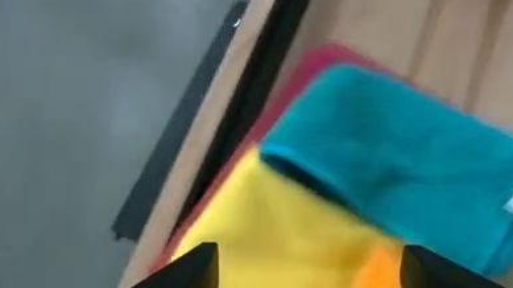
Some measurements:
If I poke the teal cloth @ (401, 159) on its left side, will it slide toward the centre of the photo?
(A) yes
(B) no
B
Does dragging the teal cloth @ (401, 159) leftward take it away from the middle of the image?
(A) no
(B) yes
A
